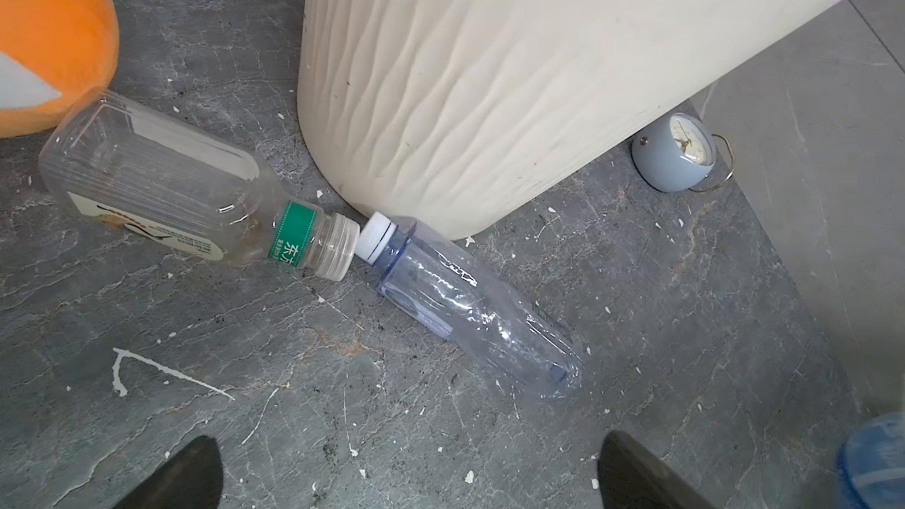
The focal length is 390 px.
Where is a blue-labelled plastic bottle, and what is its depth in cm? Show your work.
Location: (430, 275)
Opposite edges: (363, 229), (579, 385)
Span in pixels = √((579 - 363)² + (385 - 229)²) = 266 px
Physical span ≈ 18.1 cm
Distance = focal length · physical span / span in pixels = 390 · 18.1 / 266 = 26.5 cm
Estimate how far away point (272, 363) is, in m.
0.245
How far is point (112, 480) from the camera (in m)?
0.198
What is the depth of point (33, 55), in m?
0.181
